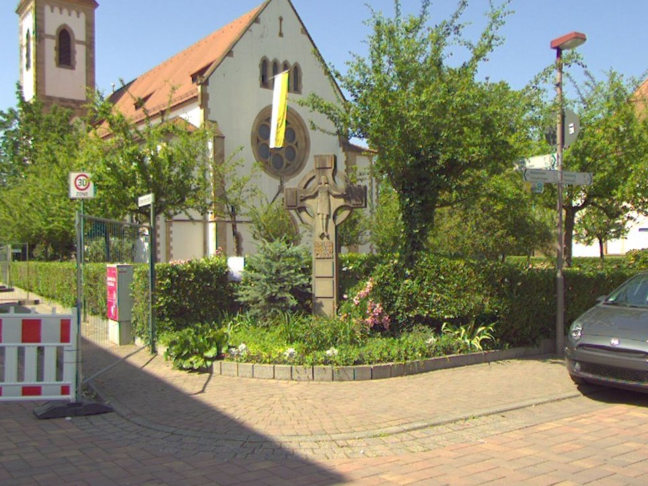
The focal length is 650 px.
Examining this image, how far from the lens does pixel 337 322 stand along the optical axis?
957 cm

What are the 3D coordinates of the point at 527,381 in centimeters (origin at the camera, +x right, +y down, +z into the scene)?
(250, 166, 828)

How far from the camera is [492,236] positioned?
2415 cm

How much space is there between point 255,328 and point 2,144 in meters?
36.7

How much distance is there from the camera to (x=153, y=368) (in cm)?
858

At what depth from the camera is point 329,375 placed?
8.20 m

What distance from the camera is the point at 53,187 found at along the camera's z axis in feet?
57.0

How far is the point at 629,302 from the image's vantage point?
8073mm

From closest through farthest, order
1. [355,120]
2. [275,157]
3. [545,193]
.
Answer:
[355,120] < [545,193] < [275,157]

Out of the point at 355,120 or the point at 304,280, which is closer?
the point at 355,120

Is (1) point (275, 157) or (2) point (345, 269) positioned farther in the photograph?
(1) point (275, 157)

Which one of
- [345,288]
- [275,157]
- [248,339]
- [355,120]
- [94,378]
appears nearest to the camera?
[94,378]

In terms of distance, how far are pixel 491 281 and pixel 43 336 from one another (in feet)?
20.9

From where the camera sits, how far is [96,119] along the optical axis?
48.2 ft

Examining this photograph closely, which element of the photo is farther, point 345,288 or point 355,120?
point 345,288

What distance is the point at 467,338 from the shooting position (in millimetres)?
9910

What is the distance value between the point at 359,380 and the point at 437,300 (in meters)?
2.59

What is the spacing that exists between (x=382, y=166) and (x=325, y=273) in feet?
6.08

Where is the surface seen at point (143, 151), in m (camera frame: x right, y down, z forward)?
(-3.81, -1.84, 13.42)

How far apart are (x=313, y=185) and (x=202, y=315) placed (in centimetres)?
291

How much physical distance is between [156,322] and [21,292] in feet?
53.1

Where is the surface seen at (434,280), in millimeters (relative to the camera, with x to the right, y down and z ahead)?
(1655, 563, 10058)

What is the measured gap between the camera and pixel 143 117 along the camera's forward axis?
582 inches
